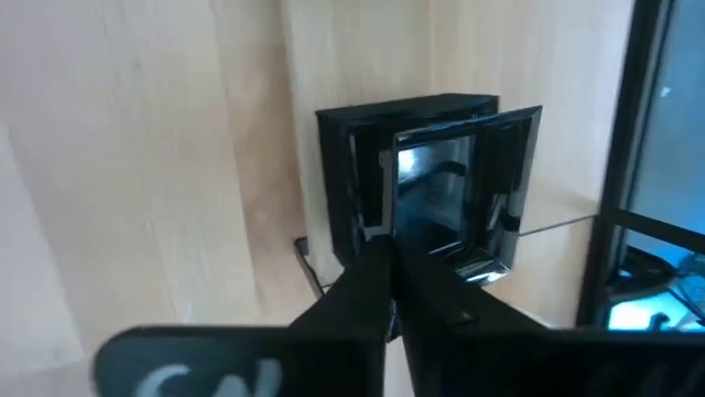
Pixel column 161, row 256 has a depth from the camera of 199 mm.
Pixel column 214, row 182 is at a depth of 198 mm.
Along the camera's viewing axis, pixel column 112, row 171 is 180 mm out.
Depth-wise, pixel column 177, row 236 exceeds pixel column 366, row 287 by 128 mm.
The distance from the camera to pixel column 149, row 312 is 206 mm.
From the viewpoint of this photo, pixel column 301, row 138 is 207 mm away.
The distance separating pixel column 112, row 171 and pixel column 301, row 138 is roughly 98 mm.
